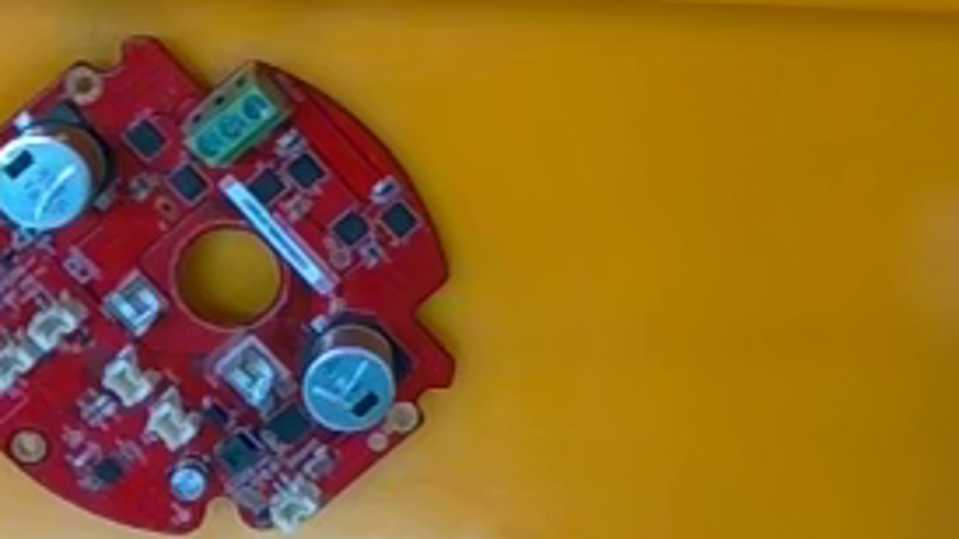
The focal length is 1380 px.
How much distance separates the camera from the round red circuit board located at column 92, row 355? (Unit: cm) It's roughly 25.2 cm from the lens.
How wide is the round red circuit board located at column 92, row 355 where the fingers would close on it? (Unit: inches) I'd put it at 3.6 in.
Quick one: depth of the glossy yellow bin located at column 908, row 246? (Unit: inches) Looks like 10.4 in.
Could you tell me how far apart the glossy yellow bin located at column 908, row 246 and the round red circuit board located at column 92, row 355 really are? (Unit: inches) roughly 6.0 in
